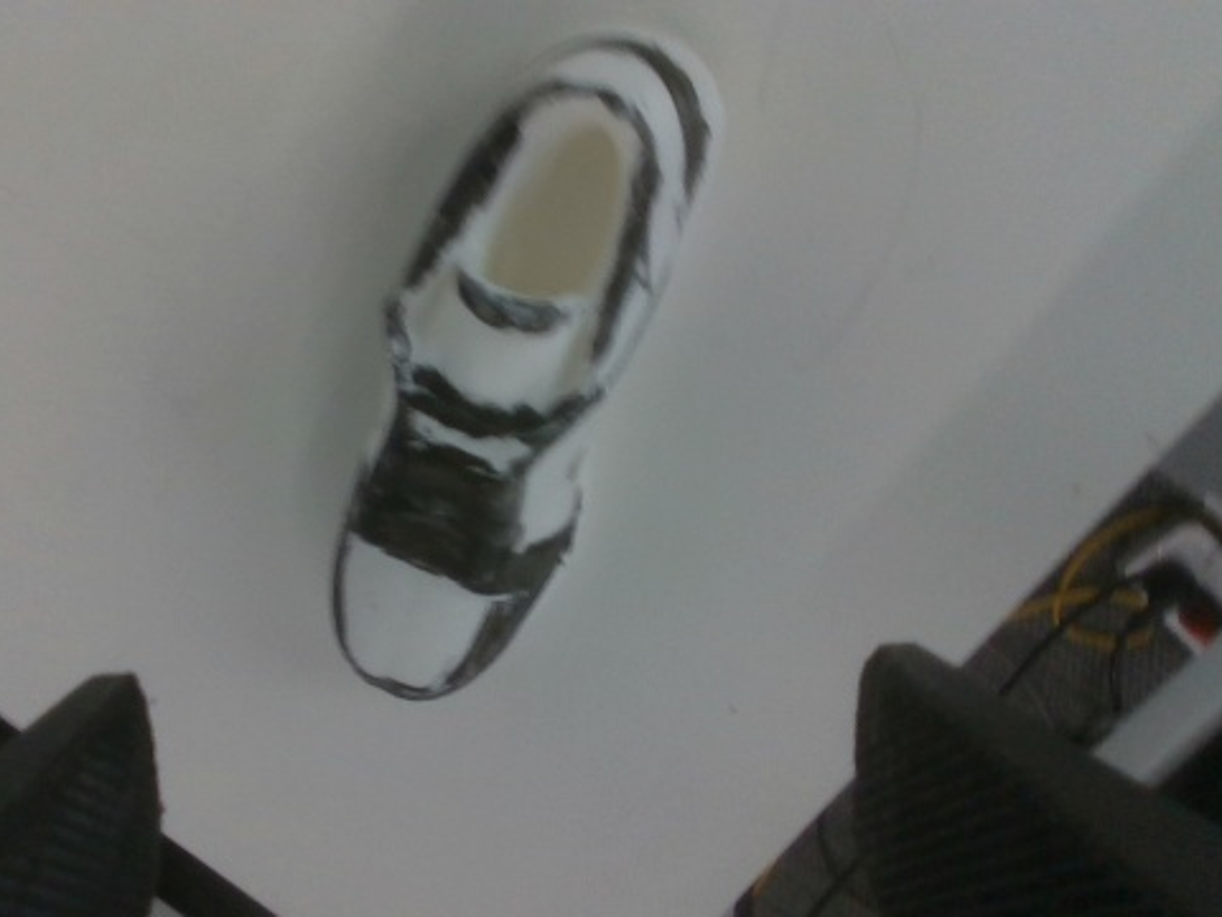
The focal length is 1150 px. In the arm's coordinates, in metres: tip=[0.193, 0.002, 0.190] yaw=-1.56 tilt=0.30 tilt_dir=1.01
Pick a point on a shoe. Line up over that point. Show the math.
Shoe: at (518, 309)
Spot straight below the gripper: (673, 437)
Offset right in the picture ≈ -0.022 m
Offset up in the picture ≈ 0.038 m
Picture right, in the arm's axes = (cos(yaw), sin(yaw)) = (cos(-1.56), sin(-1.56)) = (0.011, -1.000)
Picture up, in the arm's axes = (-sin(yaw), cos(yaw)) = (1.000, 0.011)
Move = offset right × picture right + offset up × picture up = -0.022 × (0.011, -1.000) + 0.038 × (1.000, 0.011) = (0.038, 0.022) m
Target = tip + move = (0.193, 0.002) + (0.038, 0.022) = (0.231, 0.024) m
Distance to move = √(0.038² + 0.022²) = 0.044 m
Lined up already (within 0.02 m)? 0.044 ≥ 0.02, so no
